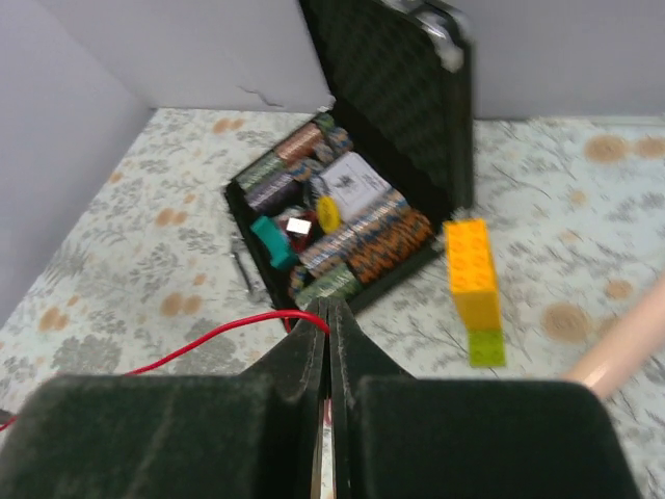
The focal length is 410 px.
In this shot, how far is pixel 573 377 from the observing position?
0.326 m

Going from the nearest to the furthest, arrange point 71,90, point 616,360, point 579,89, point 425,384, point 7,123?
point 425,384 < point 616,360 < point 579,89 < point 7,123 < point 71,90

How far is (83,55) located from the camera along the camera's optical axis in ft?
2.664

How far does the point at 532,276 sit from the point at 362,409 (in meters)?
0.417

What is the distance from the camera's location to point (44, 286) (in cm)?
75.1

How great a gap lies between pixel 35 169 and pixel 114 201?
0.163 metres

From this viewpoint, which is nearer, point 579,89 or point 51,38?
point 579,89

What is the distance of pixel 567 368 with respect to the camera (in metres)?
0.354

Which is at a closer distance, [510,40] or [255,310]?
[510,40]

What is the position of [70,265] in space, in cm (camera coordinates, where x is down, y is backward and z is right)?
(2.1, -74.8, -48.6)

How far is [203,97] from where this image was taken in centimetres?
79.0

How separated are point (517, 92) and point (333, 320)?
1.546 feet

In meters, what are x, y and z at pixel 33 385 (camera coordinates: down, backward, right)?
(0.205, -0.631, -0.468)

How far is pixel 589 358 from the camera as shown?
32.7cm

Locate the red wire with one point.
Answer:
(245, 321)

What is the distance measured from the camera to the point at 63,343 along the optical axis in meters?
0.649

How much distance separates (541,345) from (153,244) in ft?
1.917

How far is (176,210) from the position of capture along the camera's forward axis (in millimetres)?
693
